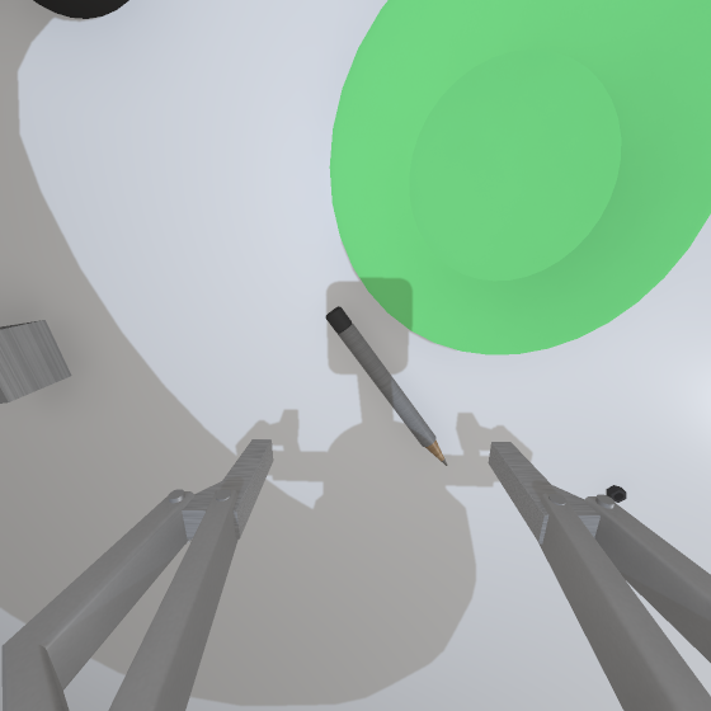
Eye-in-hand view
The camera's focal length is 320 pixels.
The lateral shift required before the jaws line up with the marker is 0.5 cm right.
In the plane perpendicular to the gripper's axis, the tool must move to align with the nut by 16.3 cm right and 7.0 cm down.
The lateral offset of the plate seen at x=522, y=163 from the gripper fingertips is 7.0 cm right.
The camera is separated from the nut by 21.2 cm.
